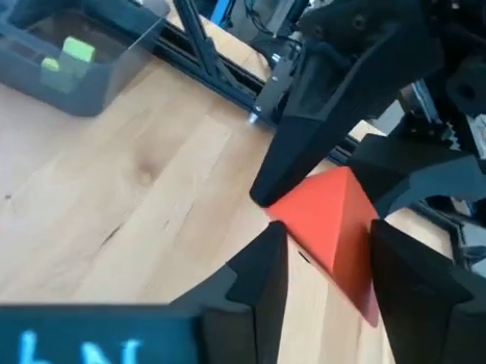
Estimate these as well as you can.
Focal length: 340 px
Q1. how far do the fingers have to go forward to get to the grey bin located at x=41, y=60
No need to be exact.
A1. Roughly 0.24m ahead of the tips.

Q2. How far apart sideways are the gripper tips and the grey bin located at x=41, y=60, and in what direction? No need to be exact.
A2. 0.25m left or so.

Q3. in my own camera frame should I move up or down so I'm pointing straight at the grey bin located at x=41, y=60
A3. Shift up, then it points at the grey bin located at x=41, y=60.

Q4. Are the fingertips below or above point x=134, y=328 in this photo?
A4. The fingertips appear above point x=134, y=328 in the photo.

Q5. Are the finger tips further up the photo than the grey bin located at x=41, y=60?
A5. No.

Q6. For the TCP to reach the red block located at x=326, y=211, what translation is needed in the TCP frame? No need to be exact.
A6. Shift 0.00m right, 0.01m up and 0.00m forward.

